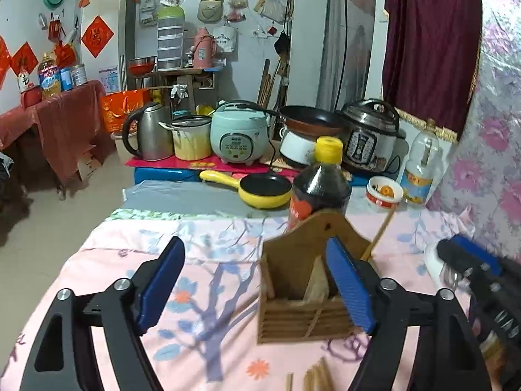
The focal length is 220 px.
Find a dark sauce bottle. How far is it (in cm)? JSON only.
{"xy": [319, 188], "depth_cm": 24.8}
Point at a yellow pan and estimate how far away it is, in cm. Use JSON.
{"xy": [264, 190], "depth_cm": 61.1}
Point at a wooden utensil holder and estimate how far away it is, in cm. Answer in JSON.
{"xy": [291, 318], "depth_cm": 23.2}
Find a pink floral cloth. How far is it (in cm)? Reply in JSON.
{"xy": [110, 260], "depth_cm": 36.8}
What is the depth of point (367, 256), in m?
0.251
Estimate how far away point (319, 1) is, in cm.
150.8
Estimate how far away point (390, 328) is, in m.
0.053
